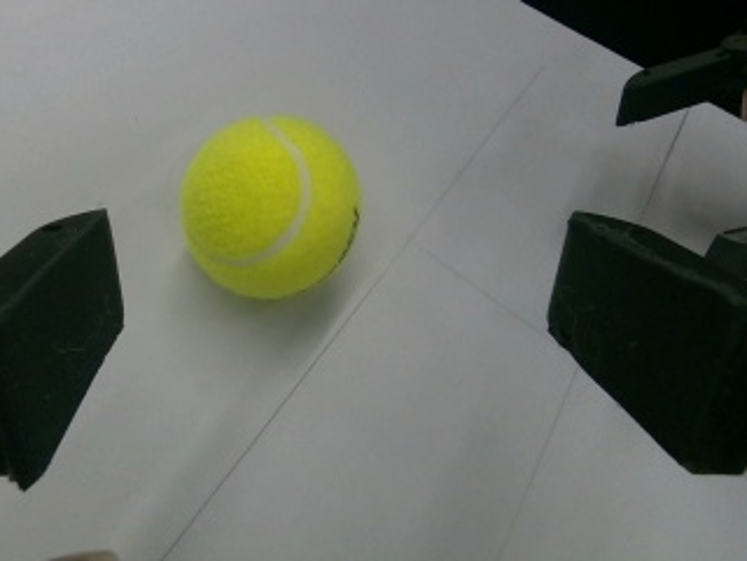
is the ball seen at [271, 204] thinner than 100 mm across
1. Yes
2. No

1.

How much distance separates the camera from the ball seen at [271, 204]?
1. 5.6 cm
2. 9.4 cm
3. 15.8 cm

3.

